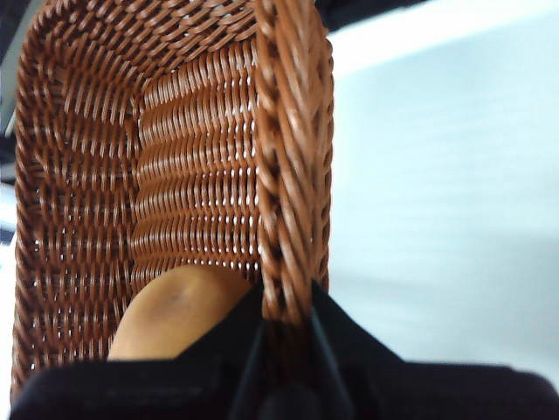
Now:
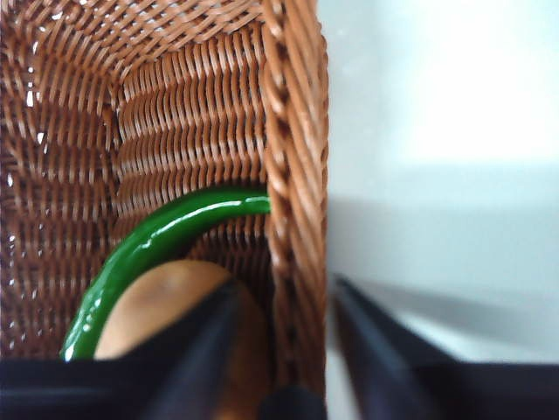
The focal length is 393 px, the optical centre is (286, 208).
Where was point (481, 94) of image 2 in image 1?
[407, 275]
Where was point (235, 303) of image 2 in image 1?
on the gripper
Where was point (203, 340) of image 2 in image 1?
on the gripper
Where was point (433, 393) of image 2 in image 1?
on the gripper
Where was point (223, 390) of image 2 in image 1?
on the gripper
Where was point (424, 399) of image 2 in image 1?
on the gripper
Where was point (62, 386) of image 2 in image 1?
on the gripper
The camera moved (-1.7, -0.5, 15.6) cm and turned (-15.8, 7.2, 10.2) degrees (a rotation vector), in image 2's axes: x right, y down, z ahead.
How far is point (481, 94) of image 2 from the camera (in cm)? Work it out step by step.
Same point in image 1: (407, 275)
Lens distortion: small
With the camera's turn undone = (407, 275) rotated by (15.8, -7.2, -10.2) degrees = (355, 148)
Shift in x = 355 - 481 = -126 px
Pixels from centre = 355 - 286 = 69 px
Depth = (focal length * move right - pixels from centre * move ahead) / shift = (393 * (-1.7) - 69 * 15.6) / (-126) = (-668.1 - 1076.4) / (-126) = -1744.5 / (-126) = 13.8 cm
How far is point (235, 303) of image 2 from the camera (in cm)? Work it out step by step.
Same point in image 1: it moves with the camera, so can't triangulate
Estimated depth: about 11.1 cm
